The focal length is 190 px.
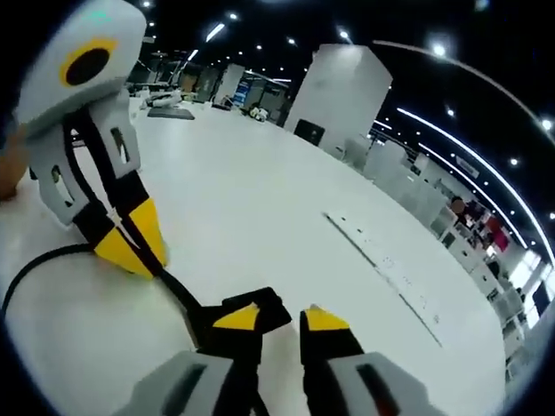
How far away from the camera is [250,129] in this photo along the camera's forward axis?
80.8cm

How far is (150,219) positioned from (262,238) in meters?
0.12

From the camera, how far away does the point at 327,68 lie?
2.42 meters

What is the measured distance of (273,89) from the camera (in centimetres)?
494.6

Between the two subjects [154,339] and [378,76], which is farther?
[378,76]

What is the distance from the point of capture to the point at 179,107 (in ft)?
2.75

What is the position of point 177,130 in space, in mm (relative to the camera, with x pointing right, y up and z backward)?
(-283, 225, -446)

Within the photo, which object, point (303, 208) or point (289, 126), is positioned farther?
point (289, 126)

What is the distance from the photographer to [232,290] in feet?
0.44

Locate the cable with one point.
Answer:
[179, 291]

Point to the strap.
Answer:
[263, 306]

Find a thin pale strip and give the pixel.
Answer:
[392, 268]

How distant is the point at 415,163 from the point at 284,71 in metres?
4.91

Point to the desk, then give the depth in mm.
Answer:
(260, 214), 238 mm

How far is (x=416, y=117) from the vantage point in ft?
10.73

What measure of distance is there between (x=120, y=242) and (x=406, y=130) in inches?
239.37

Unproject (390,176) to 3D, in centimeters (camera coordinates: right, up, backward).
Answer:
(62.2, 18.2, -88.7)

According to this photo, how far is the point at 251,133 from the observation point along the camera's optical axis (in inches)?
27.43

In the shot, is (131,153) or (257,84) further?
(257,84)

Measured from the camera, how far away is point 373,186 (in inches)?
30.15

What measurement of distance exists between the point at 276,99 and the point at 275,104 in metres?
0.18
